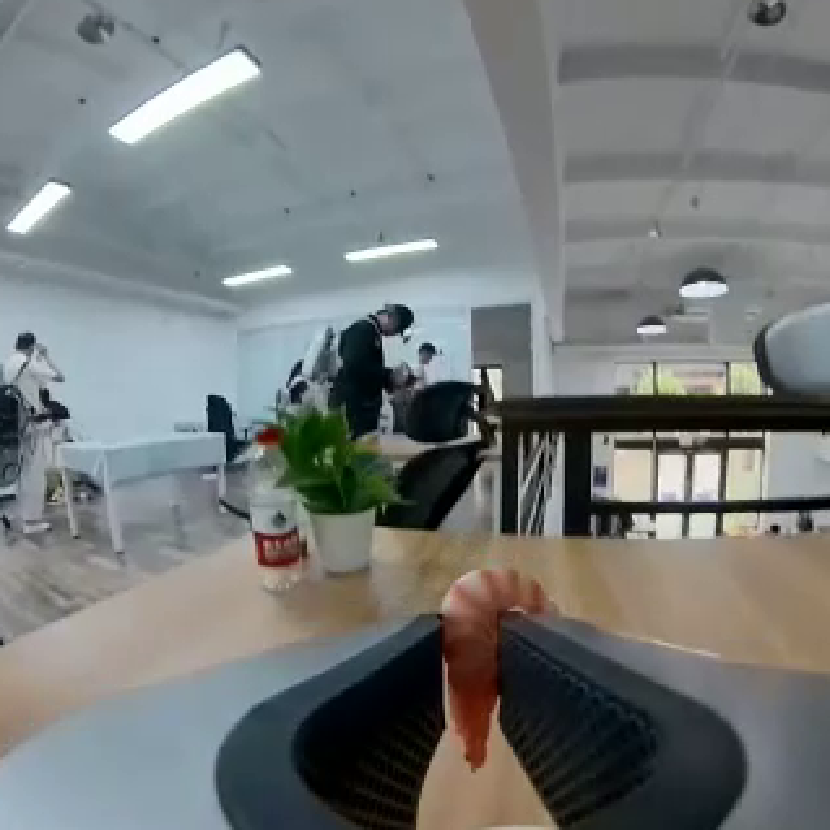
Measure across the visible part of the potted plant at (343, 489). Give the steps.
True span: about 22.2 cm
Endpoints: (305, 412), (371, 545)
Span in pixels = sqrt((371 - 305)^2 + (545 - 412)^2) = 148 px
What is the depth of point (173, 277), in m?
4.708
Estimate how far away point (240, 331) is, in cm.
604.6
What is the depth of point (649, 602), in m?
0.455
